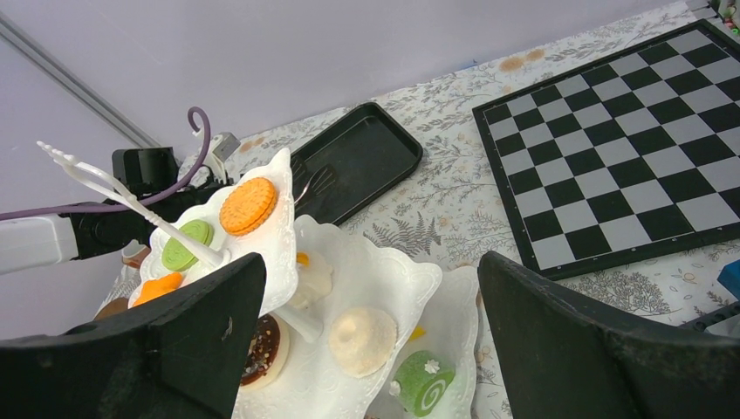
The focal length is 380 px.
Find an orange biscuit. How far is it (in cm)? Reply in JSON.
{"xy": [248, 207], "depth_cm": 27.1}
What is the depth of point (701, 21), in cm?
50.3
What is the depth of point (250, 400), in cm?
32.8
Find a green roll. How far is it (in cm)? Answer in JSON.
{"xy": [425, 374], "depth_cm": 36.3}
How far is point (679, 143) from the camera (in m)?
0.416
